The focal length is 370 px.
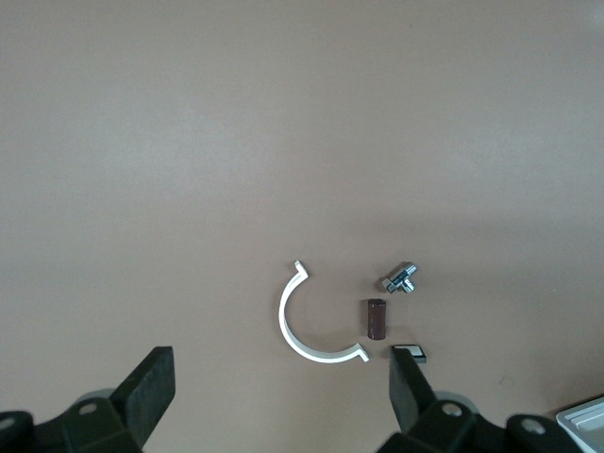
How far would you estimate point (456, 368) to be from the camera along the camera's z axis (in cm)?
62.2

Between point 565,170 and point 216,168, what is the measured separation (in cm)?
55.8

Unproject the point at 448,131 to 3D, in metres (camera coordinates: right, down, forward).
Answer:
(0.226, -0.155, 0.572)

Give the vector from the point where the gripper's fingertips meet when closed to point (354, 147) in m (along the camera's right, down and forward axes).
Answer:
(0.088, -0.192, 0.410)

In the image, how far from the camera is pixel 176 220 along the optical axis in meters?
0.586

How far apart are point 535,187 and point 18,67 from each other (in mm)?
829

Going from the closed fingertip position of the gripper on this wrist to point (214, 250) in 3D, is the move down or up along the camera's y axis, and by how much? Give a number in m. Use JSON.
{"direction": "up", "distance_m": 0.030}

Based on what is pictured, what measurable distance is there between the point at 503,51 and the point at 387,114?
201 millimetres

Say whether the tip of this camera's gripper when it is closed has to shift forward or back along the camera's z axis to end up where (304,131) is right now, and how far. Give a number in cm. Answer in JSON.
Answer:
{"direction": "forward", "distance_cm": 40.6}

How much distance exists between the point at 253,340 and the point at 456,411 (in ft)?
1.776

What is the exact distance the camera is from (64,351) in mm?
613

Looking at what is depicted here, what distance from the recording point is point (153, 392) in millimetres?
132

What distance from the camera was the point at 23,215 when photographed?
1.915 feet

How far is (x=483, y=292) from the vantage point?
60.6cm

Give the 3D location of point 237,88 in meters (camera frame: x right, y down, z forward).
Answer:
(-0.104, -0.219, 0.561)

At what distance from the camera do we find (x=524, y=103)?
0.567m

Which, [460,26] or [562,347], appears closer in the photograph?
[460,26]

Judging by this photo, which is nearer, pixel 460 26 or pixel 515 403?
pixel 460 26

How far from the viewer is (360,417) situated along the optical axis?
0.632 m

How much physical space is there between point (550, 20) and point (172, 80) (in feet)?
1.919

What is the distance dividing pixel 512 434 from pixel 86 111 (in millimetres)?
657

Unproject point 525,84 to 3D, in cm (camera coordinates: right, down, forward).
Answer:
(34.3, -22.7, 56.4)

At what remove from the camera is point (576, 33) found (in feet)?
1.822

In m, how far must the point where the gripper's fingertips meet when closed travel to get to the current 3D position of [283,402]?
0.519

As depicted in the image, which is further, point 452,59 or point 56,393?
point 56,393
